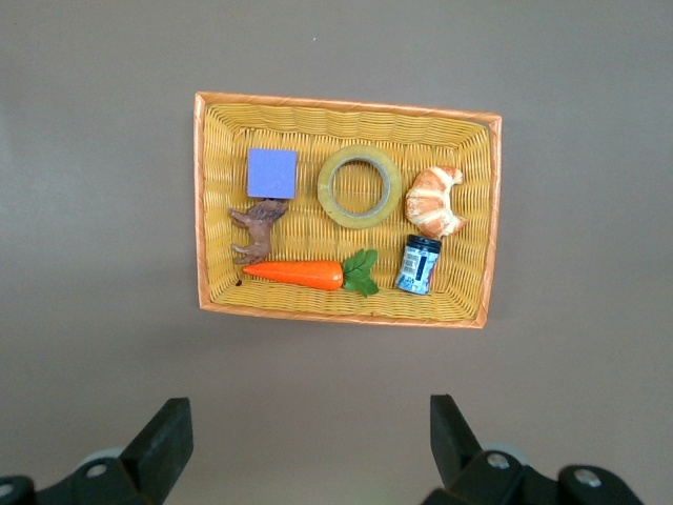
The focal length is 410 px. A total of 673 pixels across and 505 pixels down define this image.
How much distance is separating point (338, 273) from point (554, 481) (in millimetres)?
480

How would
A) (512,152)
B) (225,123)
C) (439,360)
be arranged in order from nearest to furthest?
1. (225,123)
2. (512,152)
3. (439,360)

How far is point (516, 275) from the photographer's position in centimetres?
61.0

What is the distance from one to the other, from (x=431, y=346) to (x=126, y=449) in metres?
0.554

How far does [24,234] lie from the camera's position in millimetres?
592

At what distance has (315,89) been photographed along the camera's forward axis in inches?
22.52

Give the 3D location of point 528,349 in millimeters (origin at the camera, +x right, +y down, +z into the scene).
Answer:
(293, 148, 626)

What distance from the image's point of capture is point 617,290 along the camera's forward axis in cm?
61.5

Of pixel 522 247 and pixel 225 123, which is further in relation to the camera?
pixel 522 247

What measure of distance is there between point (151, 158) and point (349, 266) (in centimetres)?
32.4

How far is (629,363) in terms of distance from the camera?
2.071 ft

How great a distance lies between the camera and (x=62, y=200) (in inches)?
23.08

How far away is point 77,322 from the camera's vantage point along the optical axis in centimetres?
61.1

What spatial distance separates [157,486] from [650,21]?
0.766m

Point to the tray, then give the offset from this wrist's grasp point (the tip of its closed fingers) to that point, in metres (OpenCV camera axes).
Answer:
(347, 103), offset (0.021, -0.246, 0.339)

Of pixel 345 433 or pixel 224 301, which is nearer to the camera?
pixel 224 301

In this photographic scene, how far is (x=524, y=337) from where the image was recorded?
0.624 meters

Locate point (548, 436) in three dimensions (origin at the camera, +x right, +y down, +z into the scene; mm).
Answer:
(335, 291, 646)
